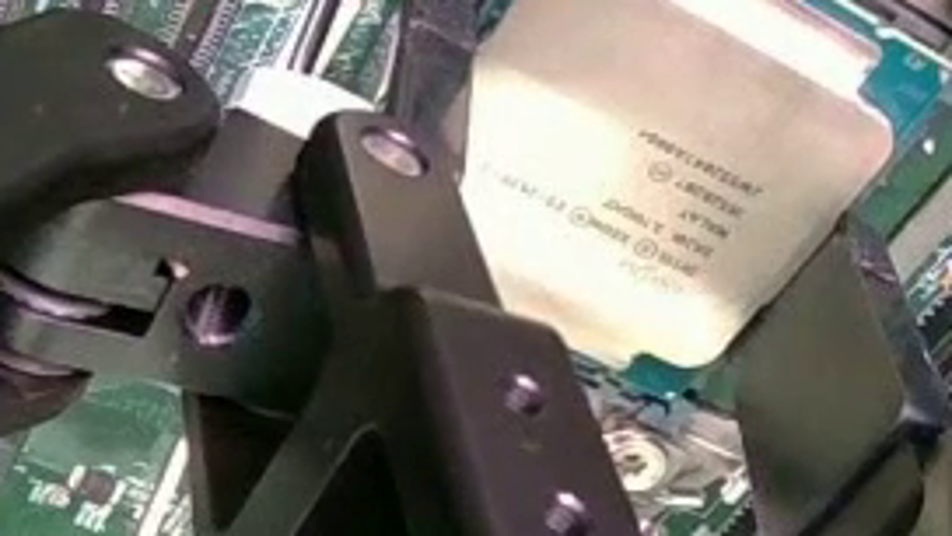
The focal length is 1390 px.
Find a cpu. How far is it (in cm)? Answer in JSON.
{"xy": [666, 124], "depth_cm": 14.3}
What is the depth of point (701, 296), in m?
0.155
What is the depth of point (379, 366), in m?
0.091
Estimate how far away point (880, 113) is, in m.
0.146
